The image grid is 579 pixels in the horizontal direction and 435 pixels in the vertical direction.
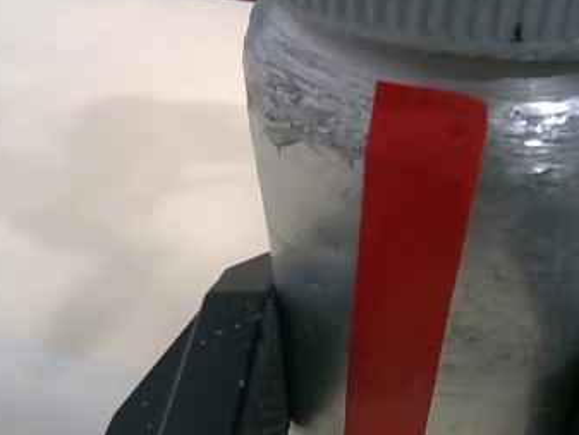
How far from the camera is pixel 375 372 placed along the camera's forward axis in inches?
2.79

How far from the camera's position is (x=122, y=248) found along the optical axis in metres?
0.346

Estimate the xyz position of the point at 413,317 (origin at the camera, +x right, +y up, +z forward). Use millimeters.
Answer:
(12, -10, 65)

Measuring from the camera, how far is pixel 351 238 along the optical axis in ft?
0.210

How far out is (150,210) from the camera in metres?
0.374

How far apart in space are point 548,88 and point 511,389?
0.033 meters

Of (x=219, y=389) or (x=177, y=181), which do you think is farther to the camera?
(x=177, y=181)

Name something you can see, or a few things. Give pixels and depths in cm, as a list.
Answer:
- red label strip (404, 334): 6.7 cm

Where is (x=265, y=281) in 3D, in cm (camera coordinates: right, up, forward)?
(-0.3, -0.8, 8.3)

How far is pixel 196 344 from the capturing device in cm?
7.4

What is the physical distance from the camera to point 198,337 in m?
0.075

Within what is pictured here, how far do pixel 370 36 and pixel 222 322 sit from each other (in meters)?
0.036

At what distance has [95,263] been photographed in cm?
33.5

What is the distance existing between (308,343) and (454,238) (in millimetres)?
24

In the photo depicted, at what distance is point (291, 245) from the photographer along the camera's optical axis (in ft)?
0.233

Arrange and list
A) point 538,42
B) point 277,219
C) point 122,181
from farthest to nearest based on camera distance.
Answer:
point 122,181 > point 277,219 > point 538,42

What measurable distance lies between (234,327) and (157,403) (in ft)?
0.039

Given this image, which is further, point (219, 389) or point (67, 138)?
point (67, 138)
